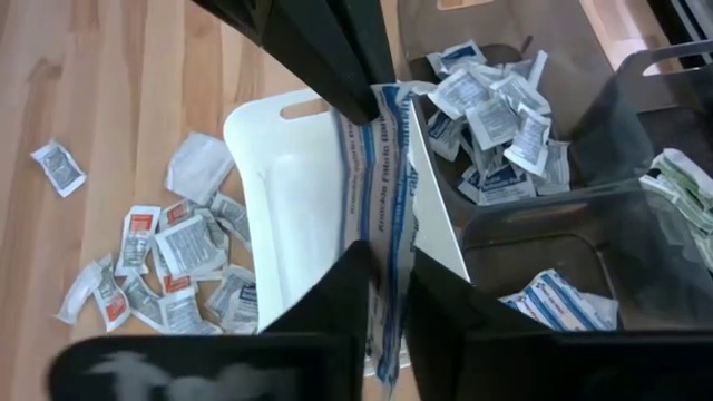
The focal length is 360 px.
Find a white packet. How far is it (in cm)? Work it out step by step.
Position in the image: (65, 174)
Opposite edges: (47, 176), (71, 158)
Apparent size = √((71 − 47)² + (176 − 158)²) = 30 px
Physical size ≈ 2.8 cm
Distance from the camera = focal length × physical size ÷ apparent size = 360 × 2.8 ÷ 30 = 33.6 cm
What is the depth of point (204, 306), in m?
0.303
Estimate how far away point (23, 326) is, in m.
0.313
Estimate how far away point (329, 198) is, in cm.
32.4
